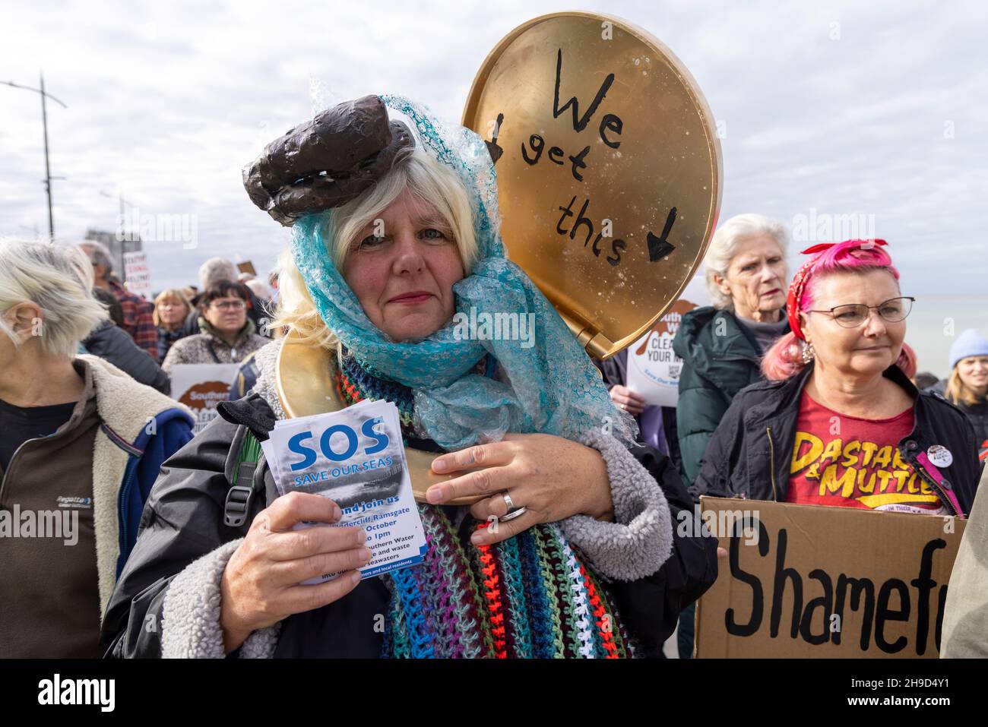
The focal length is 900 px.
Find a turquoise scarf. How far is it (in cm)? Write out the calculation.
Position in the image: (445, 358)
Edges: (384, 95), (570, 438)
Apparent span = √((570 - 384)² + (438 - 95)²) = 390 px
Real span ≈ 47.5 cm
Distance = focal length · real span / apparent span = 900 · 47.5 / 390 = 109.6 cm
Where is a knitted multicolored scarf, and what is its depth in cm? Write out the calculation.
Position in the image: (489, 583)
Edges: (335, 375), (622, 657)
Apparent span = √((622 - 335)² + (657 - 375)²) = 402 px
Real span ≈ 45.6 cm
Distance = focal length · real span / apparent span = 900 · 45.6 / 402 = 102.1 cm
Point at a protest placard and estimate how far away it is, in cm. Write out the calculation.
Position in the image: (824, 582)
Edges: (714, 584), (948, 578)
Apparent span = √((948 - 714)² + (584 - 578)²) = 234 px
Real span ≈ 38.0 cm
Distance = focal length · real span / apparent span = 900 · 38.0 / 234 = 146.2 cm
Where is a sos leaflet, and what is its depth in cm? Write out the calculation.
Position in the image: (354, 478)
Edges: (305, 417), (421, 561)
Apparent span = √((421 - 305)² + (561 - 417)²) = 185 px
Real span ≈ 19.3 cm
Distance = focal length · real span / apparent span = 900 · 19.3 / 185 = 93.9 cm
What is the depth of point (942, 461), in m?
1.52
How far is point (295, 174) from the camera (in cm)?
102.4
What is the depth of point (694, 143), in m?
1.03
